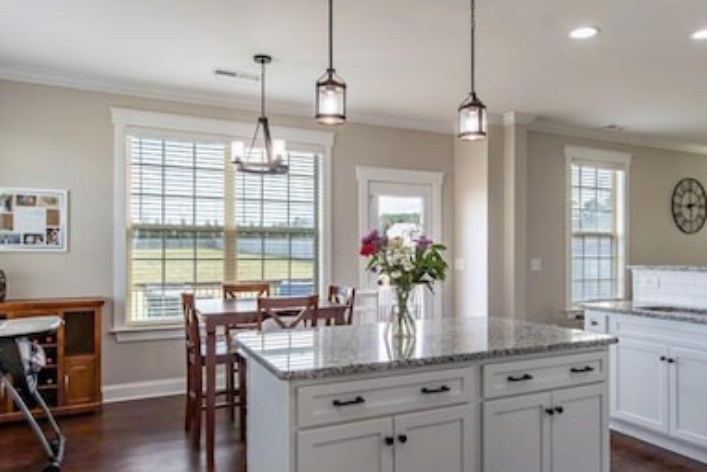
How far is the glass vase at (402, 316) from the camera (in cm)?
269.1
